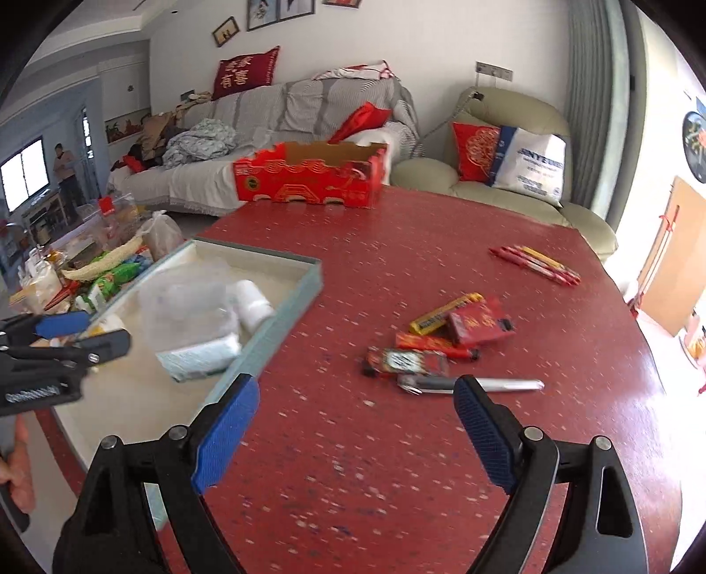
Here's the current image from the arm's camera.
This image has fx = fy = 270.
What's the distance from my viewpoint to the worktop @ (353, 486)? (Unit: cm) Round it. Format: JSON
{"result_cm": 15}
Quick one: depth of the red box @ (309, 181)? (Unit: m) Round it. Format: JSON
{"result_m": 0.46}
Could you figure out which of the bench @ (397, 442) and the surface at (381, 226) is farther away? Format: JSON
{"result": "surface at (381, 226)"}
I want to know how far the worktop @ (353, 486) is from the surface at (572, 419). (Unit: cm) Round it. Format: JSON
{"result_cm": 20}
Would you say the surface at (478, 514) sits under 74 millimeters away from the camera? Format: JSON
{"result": false}
